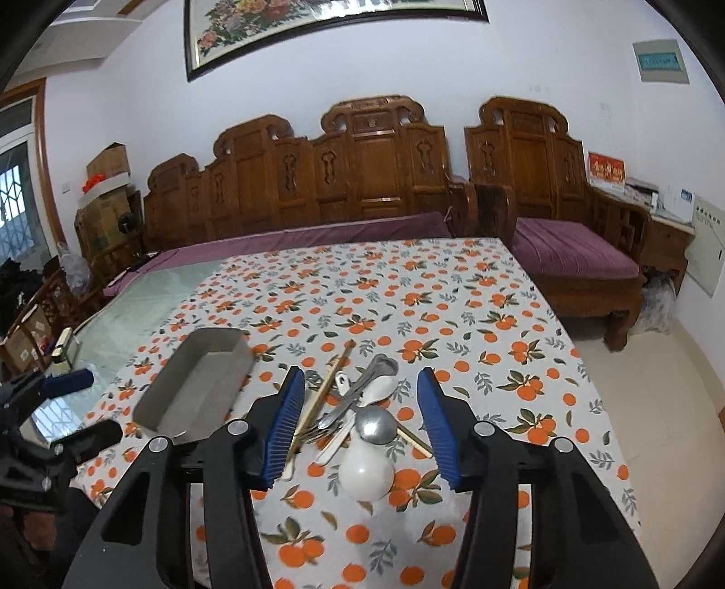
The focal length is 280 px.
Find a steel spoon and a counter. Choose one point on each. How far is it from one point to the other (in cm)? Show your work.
Steel spoon: at (374, 426), depth ≈ 28.9 cm
Counter: at (453, 317), depth ≈ 45.0 cm
Difference in the image plane ≈ 18.0 cm
Depth difference = 45.0 − 28.9 = 16.1 cm
Total distance = √(difference in the image plane² + depth difference²) = √(18.0² + 16.1²) = 24.1 cm
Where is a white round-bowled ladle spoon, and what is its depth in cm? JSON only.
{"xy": [366, 474], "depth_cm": 23.7}
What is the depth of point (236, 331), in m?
0.407
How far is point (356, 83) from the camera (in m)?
1.100
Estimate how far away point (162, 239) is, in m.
1.632
